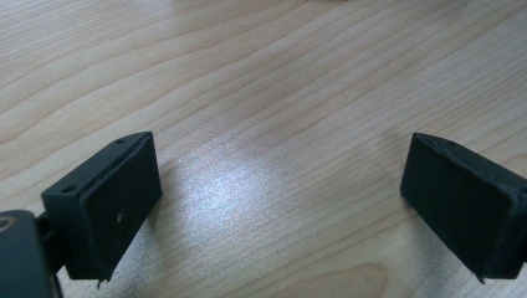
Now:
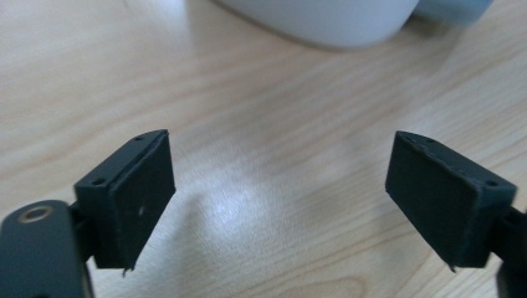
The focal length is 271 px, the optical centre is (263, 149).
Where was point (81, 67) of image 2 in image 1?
[32, 32]
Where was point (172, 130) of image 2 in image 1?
[146, 101]
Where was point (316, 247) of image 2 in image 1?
[326, 231]
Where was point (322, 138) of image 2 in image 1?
[326, 101]
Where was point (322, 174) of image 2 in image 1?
[329, 143]
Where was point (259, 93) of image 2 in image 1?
[248, 53]
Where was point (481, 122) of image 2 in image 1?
[513, 74]
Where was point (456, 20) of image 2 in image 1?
out of view
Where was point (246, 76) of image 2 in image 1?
[233, 34]
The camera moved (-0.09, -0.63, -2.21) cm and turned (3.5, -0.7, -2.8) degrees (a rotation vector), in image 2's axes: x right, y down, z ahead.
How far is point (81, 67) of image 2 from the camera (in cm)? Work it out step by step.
In image 1: (32, 32)
Lens distortion: small
Corrected for the turn = (32, 32) rotated by (-3.5, 0.7, 2.8) degrees = (49, 42)
Parallax in x = 49 - 81 = -32 px
Pixels from centre = 49 - 263 = -214 px
Depth = (focal length * move right - pixels from centre * move ahead) / parallax = (271 * (-0.09) - (-214) * (-2.21)) / (-32) = (-24.39 - 472.94) / (-32) = -497.33 / (-32) = 15.5 cm
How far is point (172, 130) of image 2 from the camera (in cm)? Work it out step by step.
In image 1: (146, 101)
Lens distortion: small
Corrected for the turn = (146, 101) rotated by (-3.5, 0.7, 2.8) degrees = (153, 113)
Parallax in x = 153 - 172 = -19 px
Pixels from centre = 153 - 263 = -110 px
Depth = (focal length * move right - pixels from centre * move ahead) / parallax = (271 * (-0.09) - (-110) * (-2.21)) / (-19) = (-24.39 - 243.1) / (-19) = -267.49 / (-19) = 14.1 cm
